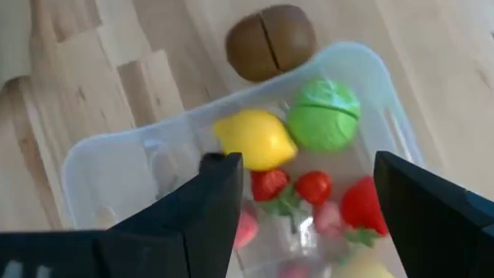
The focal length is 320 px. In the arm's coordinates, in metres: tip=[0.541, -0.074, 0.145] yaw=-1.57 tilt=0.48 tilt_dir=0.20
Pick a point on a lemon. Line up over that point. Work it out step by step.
Lemon: pixel (255, 139)
Going straight down, the gripper lands at: (313, 155)
Offset right in the picture: about -0.038 m
Offset up in the picture: about 0.012 m
Picture right, in the arm's axes = (cos(yaw), sin(yaw)) = (cos(-1.57), sin(-1.57)) = (0.001, -1.000)
Picture up, in the arm's axes = (-sin(yaw), cos(yaw)) = (1.000, 0.001)
Move = offset right * picture right + offset up * picture up = -0.038 * (0.001, -1.000) + 0.012 * (1.000, 0.001) = (0.012, 0.038) m
New position = tip + move = (0.541, -0.074) + (0.012, 0.038) = (0.553, -0.036) m
Length of the move = sqrt(0.012^2 + 0.038^2) = 0.040 m
Lined up to begin with (within 0.02 m)? 0.040 >= 0.02, so no
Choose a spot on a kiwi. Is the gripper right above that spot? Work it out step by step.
Kiwi: pixel (269, 40)
Going straight down, the gripper lands at: (313, 155)
Offset right in the picture: about -0.029 m
Offset up in the picture: about 0.079 m
Picture right, in the arm's axes = (cos(yaw), sin(yaw)) = (cos(-1.57), sin(-1.57)) = (0.001, -1.000)
Picture up, in the arm's axes = (-sin(yaw), cos(yaw)) = (1.000, 0.001)
Move = offset right * picture right + offset up * picture up = -0.029 * (0.001, -1.000) + 0.079 * (1.000, 0.001) = (0.079, 0.029) m
New position = tip + move = (0.541, -0.074) + (0.079, 0.029) = (0.620, -0.045) m
Length of the move = sqrt(0.079^2 + 0.029^2) = 0.084 m
Lined up (within 0.02 m)? 0.084 >= 0.02, so no
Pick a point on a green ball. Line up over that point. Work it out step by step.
Green ball: pixel (324, 114)
Going straight down, the gripper lands at: (313, 155)
Offset right in the picture: about 0.008 m
Offset up in the picture: about 0.028 m
Picture right, in the arm's axes = (cos(yaw), sin(yaw)) = (cos(-1.57), sin(-1.57)) = (0.001, -1.000)
Picture up, in the arm's axes = (-sin(yaw), cos(yaw)) = (1.000, 0.001)
Move = offset right * picture right + offset up * picture up = 0.008 * (0.001, -1.000) + 0.028 * (1.000, 0.001) = (0.028, -0.008) m
New position = tip + move = (0.541, -0.074) + (0.028, -0.008) = (0.569, -0.082) m
Length of the move = sqrt(0.028^2 + (-0.008)^2) = 0.029 m
Lined up to begin with (within 0.02 m)? 0.029 >= 0.02, so no
